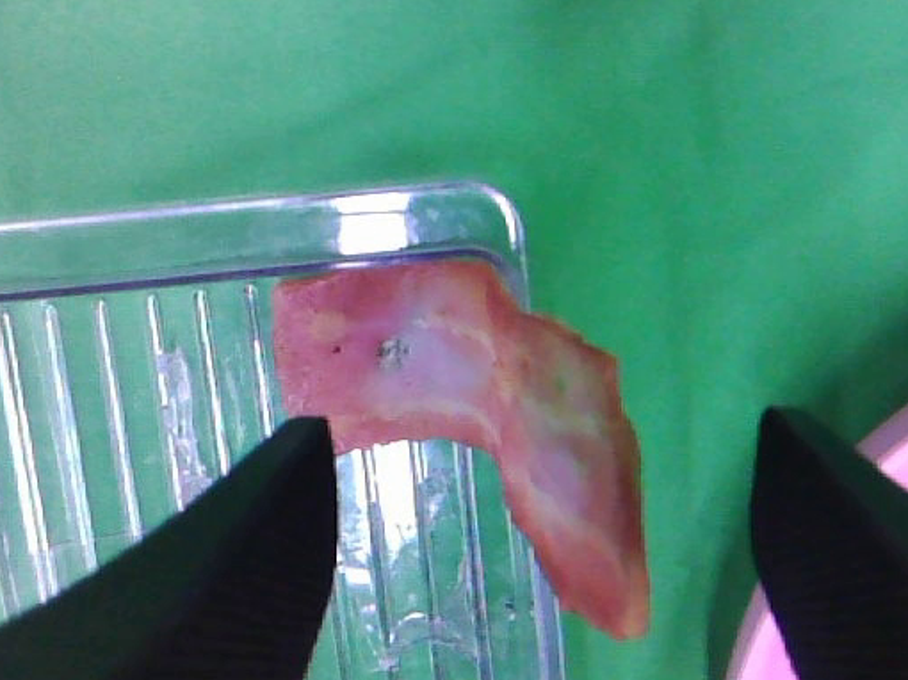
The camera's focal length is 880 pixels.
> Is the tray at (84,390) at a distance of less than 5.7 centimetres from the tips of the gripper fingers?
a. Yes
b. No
b.
